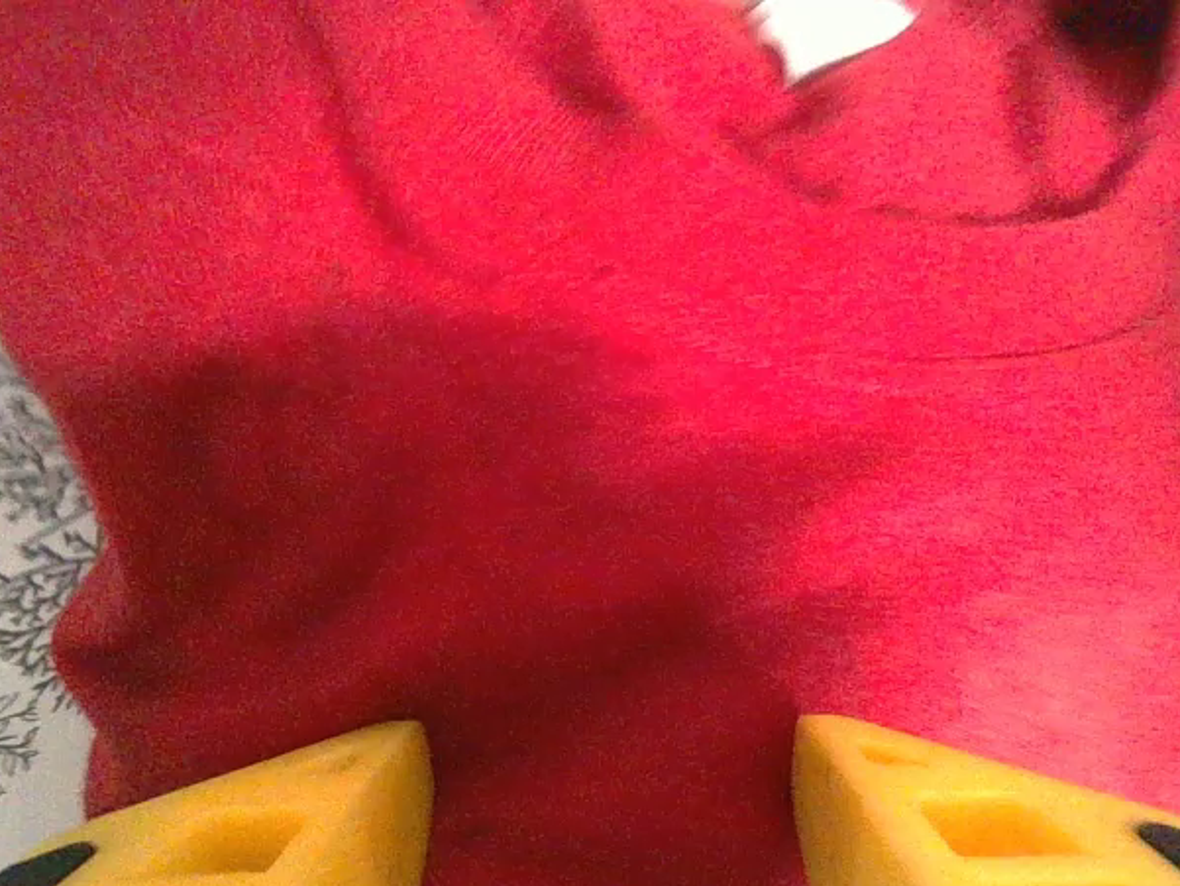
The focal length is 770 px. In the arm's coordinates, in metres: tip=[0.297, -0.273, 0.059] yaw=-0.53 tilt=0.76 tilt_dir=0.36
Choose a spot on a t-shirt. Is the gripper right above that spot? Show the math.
T-shirt: at (611, 393)
Spot straight below the gripper: (600, 747)
Error right in the picture: about 0.001 m
Error up in the picture: about 0.045 m
Picture right, in the arm's axes = (cos(yaw), sin(yaw)) = (cos(-0.53), sin(-0.53)) = (0.863, -0.506)
Picture up, in the arm's axes = (-sin(yaw), cos(yaw)) = (0.506, 0.863)
Move = error right * picture right + error up * picture up = 0.001 * (0.863, -0.506) + 0.045 * (0.506, 0.863) = (0.024, 0.038) m
Target = tip + move = (0.297, -0.273) + (0.024, 0.038) = (0.321, -0.235) m
Distance to move = sqrt(0.024^2 + 0.038^2) = 0.045 m
Lined up (within 0.02 m)? 0.045 >= 0.02, so no
